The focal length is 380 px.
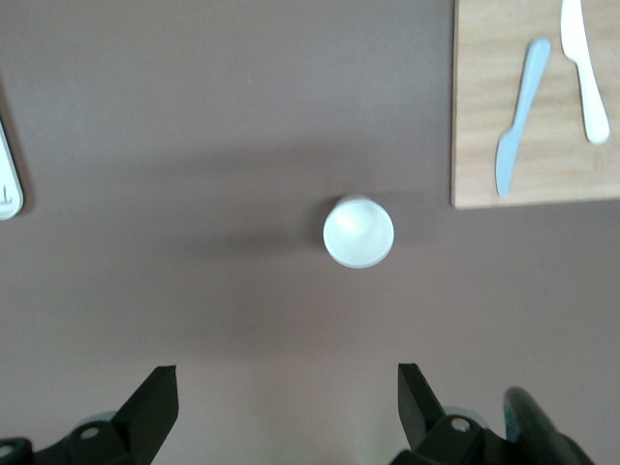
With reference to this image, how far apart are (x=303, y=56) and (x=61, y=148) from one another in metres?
0.336

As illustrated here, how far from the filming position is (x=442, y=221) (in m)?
0.485

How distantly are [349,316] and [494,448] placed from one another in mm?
438

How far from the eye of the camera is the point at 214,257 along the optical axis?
0.519 m

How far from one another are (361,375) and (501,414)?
8.79 inches

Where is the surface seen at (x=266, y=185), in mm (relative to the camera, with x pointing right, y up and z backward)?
(-58, 63, -485)

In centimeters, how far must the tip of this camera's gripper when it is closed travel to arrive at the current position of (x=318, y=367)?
42.3

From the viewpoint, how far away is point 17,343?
0.584 metres

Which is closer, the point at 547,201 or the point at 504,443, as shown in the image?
the point at 504,443

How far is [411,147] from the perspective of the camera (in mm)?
460

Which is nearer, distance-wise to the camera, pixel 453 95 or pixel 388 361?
pixel 453 95

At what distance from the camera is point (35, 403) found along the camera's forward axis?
618 mm

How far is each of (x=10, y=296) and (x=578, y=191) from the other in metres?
0.800

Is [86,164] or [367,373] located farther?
[367,373]

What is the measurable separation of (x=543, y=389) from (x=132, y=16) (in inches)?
29.35

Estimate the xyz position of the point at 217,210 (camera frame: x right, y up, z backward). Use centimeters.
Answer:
(-12.6, 3.1, -49.9)

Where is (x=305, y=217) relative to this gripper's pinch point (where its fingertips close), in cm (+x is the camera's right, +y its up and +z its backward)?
(0.2, 8.2, -33.1)

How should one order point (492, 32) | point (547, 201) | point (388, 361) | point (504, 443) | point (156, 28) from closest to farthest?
point (504, 443), point (492, 32), point (156, 28), point (547, 201), point (388, 361)

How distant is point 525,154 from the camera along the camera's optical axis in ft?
1.440

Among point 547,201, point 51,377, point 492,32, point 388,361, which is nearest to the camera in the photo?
point 492,32

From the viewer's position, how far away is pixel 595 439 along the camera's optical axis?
1.870 feet

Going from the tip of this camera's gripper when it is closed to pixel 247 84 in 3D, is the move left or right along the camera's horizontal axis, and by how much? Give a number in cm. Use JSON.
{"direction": "left", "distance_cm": 6.7}

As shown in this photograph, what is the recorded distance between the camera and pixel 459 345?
0.536m

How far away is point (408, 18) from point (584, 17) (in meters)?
0.184

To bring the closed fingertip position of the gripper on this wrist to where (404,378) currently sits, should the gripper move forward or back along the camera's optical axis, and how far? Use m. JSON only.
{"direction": "back", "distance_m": 0.027}

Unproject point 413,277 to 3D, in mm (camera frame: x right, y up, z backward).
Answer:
(137, -59, -510)

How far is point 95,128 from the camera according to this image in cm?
47.6
